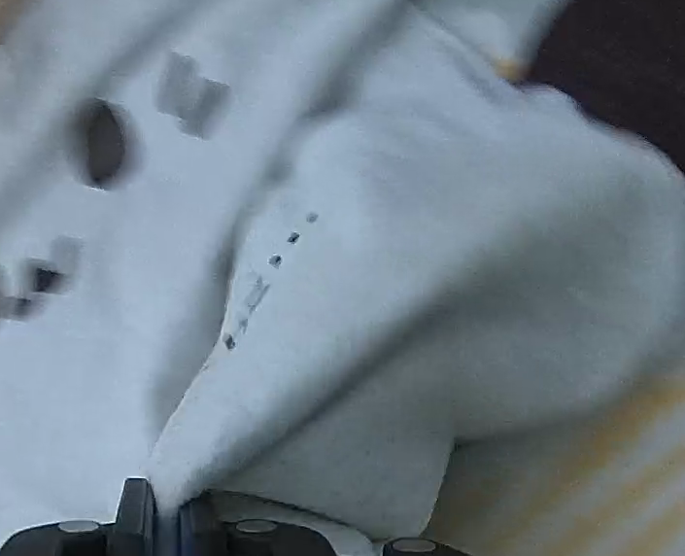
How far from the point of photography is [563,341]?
0.185 m

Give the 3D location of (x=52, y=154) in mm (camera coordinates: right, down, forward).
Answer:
(-151, -68, 368)

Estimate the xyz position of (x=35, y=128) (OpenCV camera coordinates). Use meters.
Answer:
(-0.168, -0.087, 0.384)

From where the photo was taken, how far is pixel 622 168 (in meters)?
0.172

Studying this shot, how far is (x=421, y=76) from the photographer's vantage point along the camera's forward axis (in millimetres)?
261

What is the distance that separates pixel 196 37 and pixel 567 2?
169mm

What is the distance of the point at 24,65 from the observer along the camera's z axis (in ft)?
1.335

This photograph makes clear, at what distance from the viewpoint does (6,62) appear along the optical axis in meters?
0.422

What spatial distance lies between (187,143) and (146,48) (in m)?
0.075

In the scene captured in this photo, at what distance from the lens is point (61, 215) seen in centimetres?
34.9

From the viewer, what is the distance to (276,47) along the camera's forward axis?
11.59 inches

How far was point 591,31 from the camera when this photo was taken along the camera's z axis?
0.235 metres

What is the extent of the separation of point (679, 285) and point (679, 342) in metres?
0.015

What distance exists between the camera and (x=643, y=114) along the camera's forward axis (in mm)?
219

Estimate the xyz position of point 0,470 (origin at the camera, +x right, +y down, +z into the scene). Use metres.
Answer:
(-0.162, 0.093, 0.319)

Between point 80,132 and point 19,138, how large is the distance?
5.6cm

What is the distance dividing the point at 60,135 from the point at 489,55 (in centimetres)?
23.2
